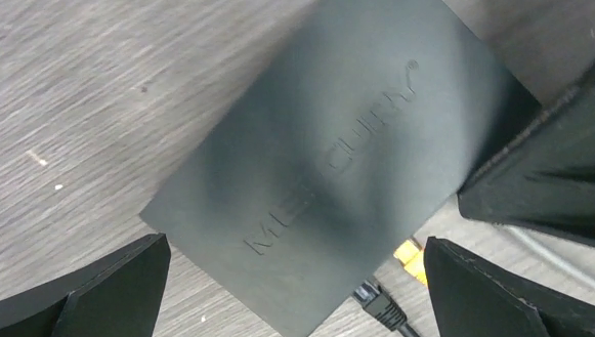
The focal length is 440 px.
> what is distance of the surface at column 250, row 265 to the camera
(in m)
Around 0.204 m.
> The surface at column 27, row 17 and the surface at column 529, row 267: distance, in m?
The distance is about 0.280 m.
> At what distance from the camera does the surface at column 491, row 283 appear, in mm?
95 mm.
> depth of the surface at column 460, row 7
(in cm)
It's about 20.7 cm away.
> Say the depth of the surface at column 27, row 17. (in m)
About 0.213 m from the camera.
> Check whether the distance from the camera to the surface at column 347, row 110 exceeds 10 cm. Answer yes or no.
yes
